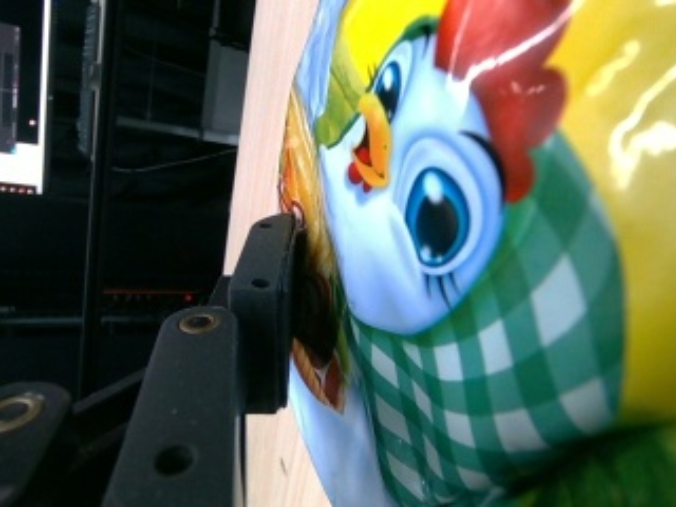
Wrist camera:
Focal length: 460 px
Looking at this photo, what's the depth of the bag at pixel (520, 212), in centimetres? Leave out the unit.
4.6
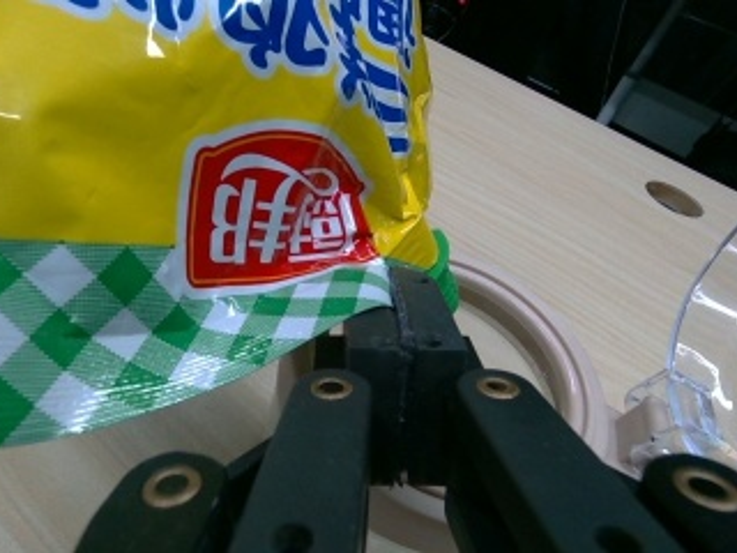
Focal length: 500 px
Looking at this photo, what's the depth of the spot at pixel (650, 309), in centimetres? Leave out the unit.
31.8
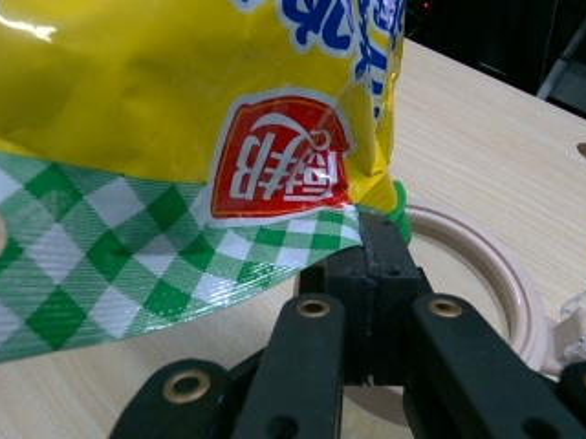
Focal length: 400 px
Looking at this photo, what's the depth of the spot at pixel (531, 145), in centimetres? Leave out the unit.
39.0
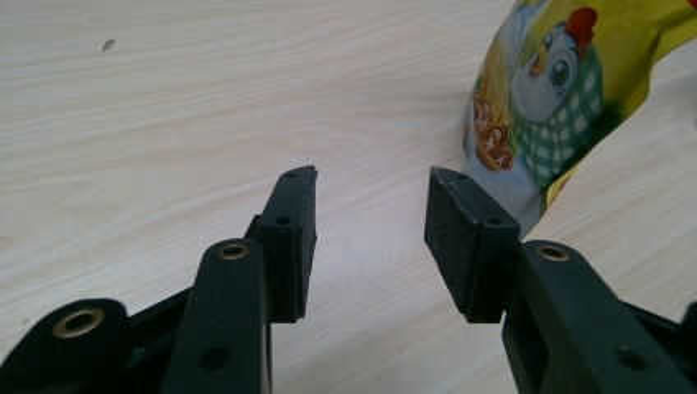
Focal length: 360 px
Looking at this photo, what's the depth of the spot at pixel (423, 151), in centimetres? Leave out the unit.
21.0
